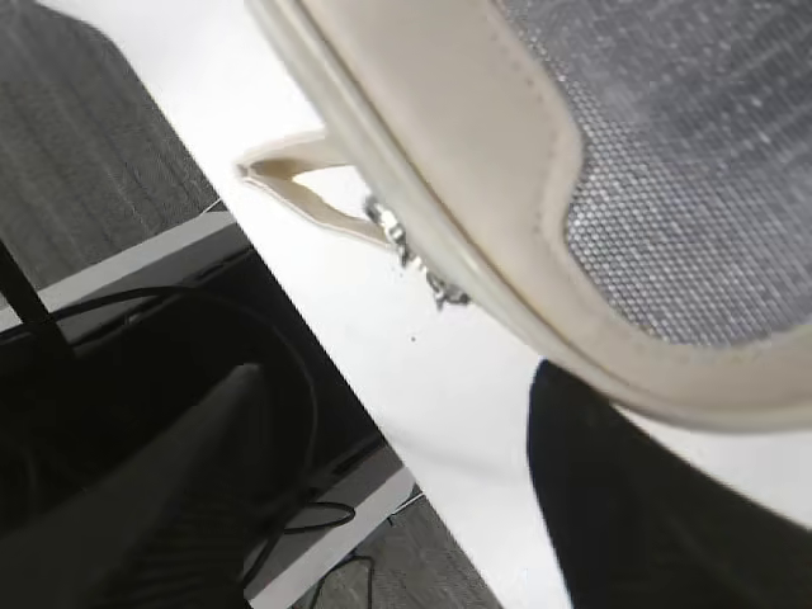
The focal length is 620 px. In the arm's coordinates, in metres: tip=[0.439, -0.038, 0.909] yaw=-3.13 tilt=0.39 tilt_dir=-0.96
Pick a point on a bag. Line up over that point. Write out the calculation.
Bag: pixel (590, 168)
Spot straight below the gripper: (465, 316)
Error right in the image: about 0.034 m
Error up in the image: about 0.046 m
Image right, in the arm's axes = (cos(yaw), sin(yaw)) = (cos(-3.13), sin(-3.13)) = (-1.000, -0.012)
Image up, in the arm's axes = (-sin(yaw), cos(yaw)) = (0.012, -1.000)
Move = error right * image right + error up * image up = 0.034 * (-1.000, -0.012) + 0.046 * (0.012, -1.000) = (-0.033, -0.046) m
New position = tip + move = (0.439, -0.038) + (-0.033, -0.046) = (0.406, -0.084) m
Distance to move = sqrt((-0.033)^2 + (-0.046)^2) = 0.057 m
Lined up before moving (within 0.02 m)? 0.057 >= 0.02, so no
